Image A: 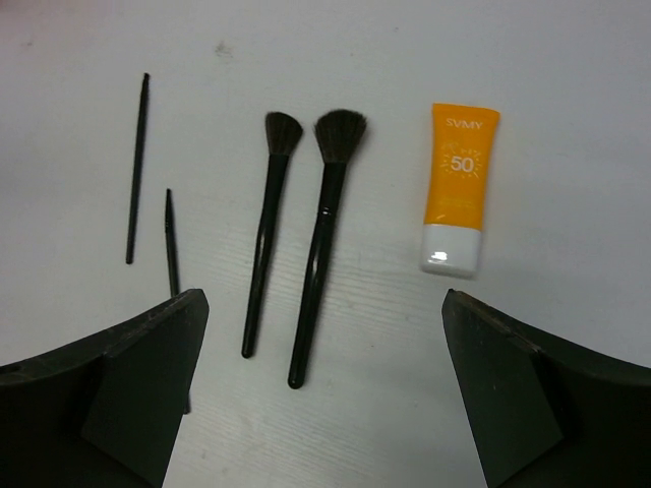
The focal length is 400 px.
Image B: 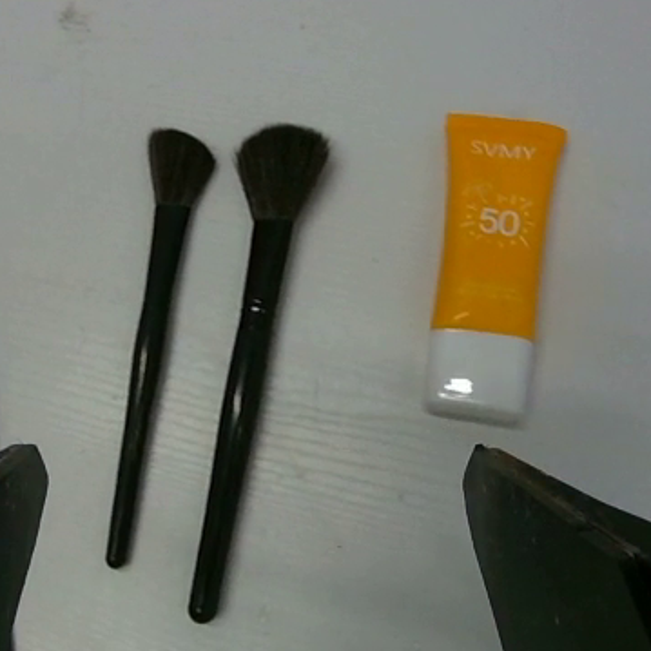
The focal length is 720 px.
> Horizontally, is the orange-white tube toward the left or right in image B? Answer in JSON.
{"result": "right"}
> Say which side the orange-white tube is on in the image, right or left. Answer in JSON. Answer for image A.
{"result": "right"}
